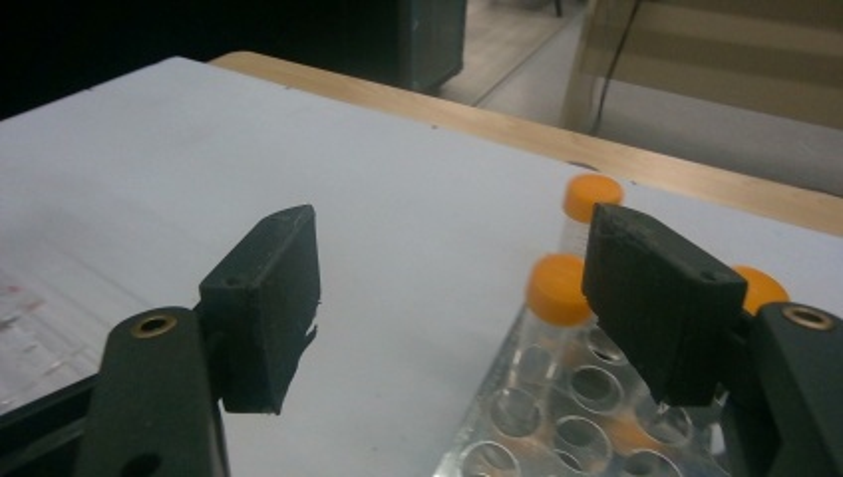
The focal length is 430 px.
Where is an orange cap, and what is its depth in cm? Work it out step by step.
Pixel: (557, 303)
Edge pixels: (558, 255), (558, 324)
Apparent size = 324 - 255 = 69 px
Physical size ≈ 2.1 cm
Distance = focal length · physical size / apparent size = 430 · 2.1 / 69 = 13.1 cm
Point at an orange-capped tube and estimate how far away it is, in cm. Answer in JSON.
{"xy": [764, 291], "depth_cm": 11.3}
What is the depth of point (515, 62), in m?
2.49
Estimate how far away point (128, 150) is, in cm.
41.6
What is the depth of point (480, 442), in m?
0.15
